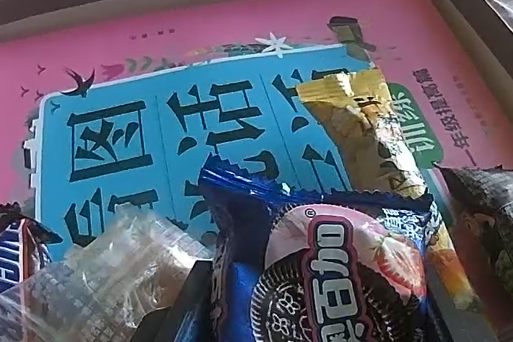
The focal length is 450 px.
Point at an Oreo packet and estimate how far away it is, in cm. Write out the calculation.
Position in the image: (320, 283)
Endpoints: (212, 288), (425, 304)
Size in pixels = sqrt((425 - 212)**2 + (304 - 288)**2) = 214 px
Actual size ~ 4.8 cm
Distance from the camera = focal length * actual size / size in pixels = 450 * 4.8 / 214 = 10.1 cm
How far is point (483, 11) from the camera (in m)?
0.233
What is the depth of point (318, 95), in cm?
16.9
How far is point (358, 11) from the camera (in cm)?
24.8
